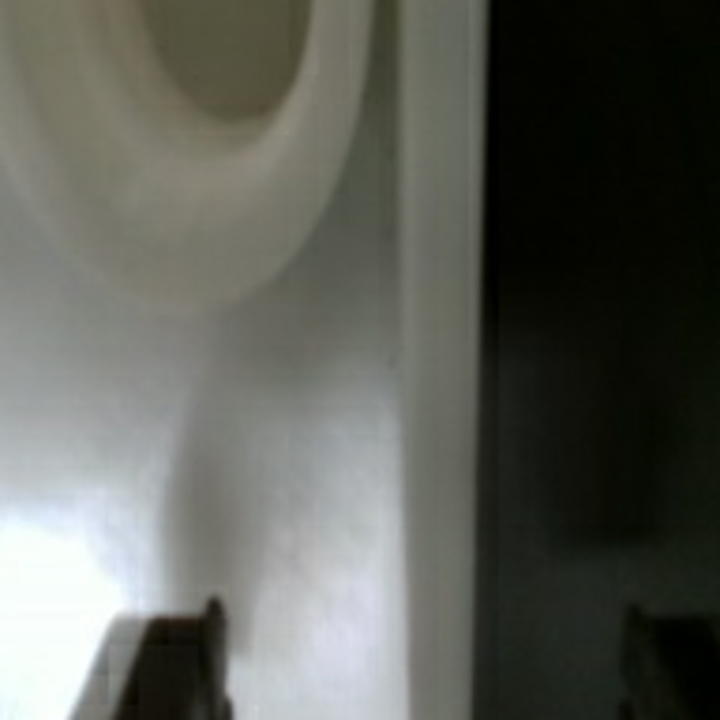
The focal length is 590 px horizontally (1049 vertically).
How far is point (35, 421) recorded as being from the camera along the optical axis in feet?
0.349

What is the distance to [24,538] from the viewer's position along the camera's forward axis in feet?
0.366

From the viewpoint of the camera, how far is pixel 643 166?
0.303ft

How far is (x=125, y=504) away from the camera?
0.109 m

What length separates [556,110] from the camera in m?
0.091

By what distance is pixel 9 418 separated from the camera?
107 mm

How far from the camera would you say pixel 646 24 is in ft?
0.289

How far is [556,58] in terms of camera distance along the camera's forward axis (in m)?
0.090

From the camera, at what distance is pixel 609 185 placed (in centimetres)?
9.3
